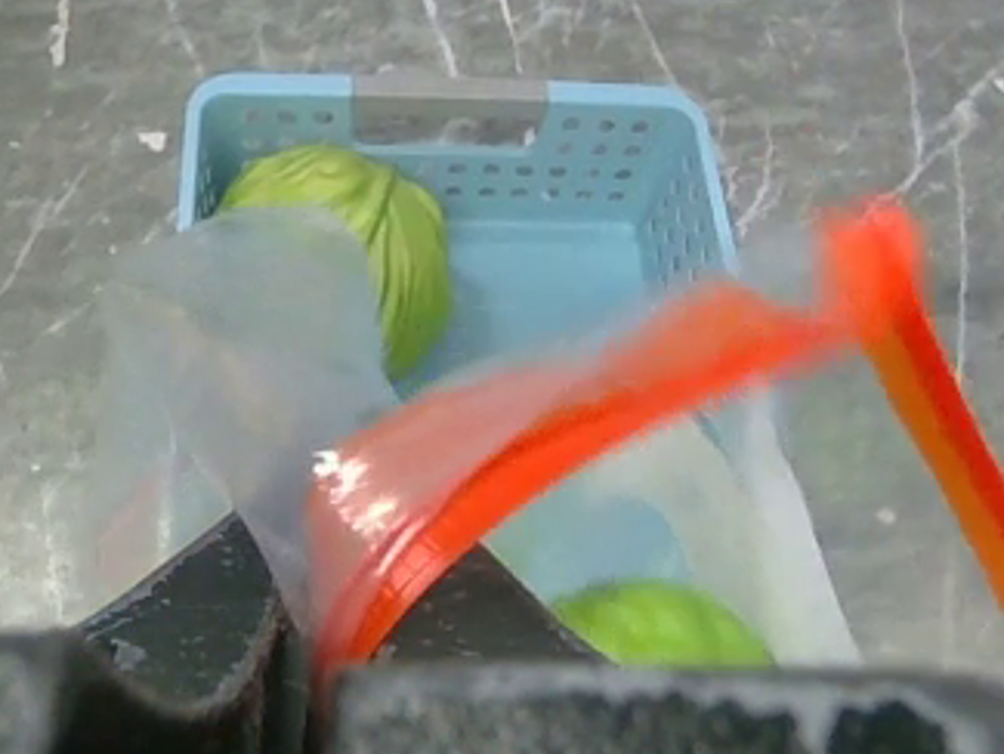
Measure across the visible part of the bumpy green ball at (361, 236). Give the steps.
Actual size ≈ 9.1 cm
Endpoints: (276, 154), (447, 319)
Apparent size = sqrt((447 - 276)^2 + (319 - 154)^2) = 238 px
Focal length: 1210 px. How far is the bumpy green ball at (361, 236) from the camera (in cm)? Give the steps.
Distance = focal length * actual size / apparent size = 1210 * 9.1 / 238 = 46.3 cm
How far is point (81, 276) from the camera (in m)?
0.523
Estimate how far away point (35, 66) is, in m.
0.578
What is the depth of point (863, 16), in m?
0.648
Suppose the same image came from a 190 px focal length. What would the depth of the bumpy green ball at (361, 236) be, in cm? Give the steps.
Distance = focal length * actual size / apparent size = 190 * 9.1 / 238 = 7.3 cm
